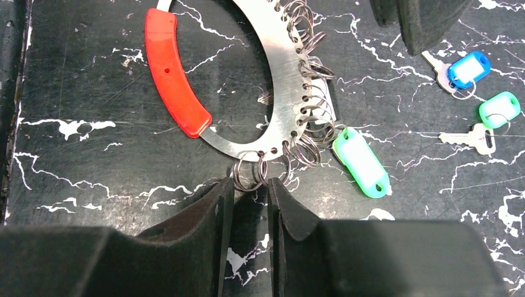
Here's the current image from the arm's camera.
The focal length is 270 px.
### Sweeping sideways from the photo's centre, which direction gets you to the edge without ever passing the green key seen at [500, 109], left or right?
left

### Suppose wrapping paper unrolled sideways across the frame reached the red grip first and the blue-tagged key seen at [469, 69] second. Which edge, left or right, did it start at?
left

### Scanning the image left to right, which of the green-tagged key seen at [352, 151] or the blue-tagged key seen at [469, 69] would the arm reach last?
the blue-tagged key

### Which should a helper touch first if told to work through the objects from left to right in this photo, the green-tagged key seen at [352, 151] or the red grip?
the red grip

